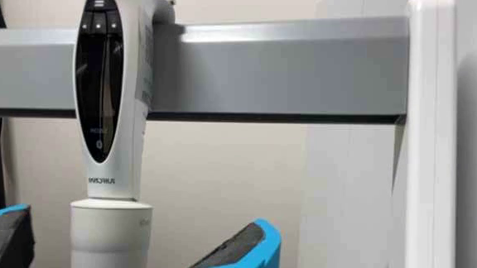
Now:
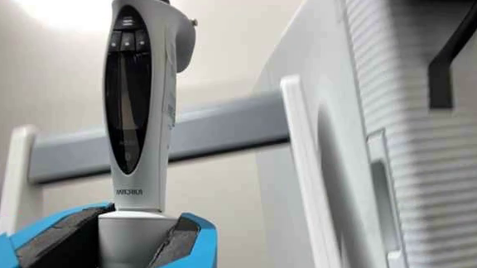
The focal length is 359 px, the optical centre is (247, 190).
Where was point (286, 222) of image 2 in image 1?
[338, 204]
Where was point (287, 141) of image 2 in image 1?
[394, 119]
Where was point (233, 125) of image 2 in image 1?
[304, 73]
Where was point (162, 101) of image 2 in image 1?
moved
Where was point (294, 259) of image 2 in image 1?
[338, 254]
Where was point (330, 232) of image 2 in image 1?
out of view
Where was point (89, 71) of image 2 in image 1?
out of view
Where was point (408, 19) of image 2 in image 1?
out of view
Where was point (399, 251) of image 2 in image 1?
out of view
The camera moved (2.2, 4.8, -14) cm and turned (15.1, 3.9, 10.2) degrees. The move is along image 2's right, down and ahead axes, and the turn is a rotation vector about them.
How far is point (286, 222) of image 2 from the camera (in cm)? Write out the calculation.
In image 1: (338, 204)
Lens distortion: small
Without the rotation = (338, 204) rotated by (-15.1, -3.9, -10.2) degrees = (325, 286)
Shift in y = 286 - 222 = 64 px
Pixels from centre = 286 - 190 = 96 px
Depth = (focal length × move down - pixels from centre × move ahead) / shift = (359 × 4.8 - 96 × (-14)) / 64 = (1723.2 - (-1344)) / 64 = 3067.2 / 64 = 47.9 cm
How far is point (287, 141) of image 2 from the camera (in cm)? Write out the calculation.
In image 1: (394, 119)
Lens distortion: small
Without the rotation = (394, 119) rotated by (-15.1, -3.9, -10.2) degrees = (357, 193)
Shift in x = 357 - 287 = 70 px
Pixels from centre = 357 - 247 = 110 px
Depth = (focal length × move right - pixels from centre × move ahead) / shift = (359 × 2.2 - 110 × (-14)) / 70 = (789.8 - (-1540)) / 70 = 2329.8 / 70 = 33.3 cm
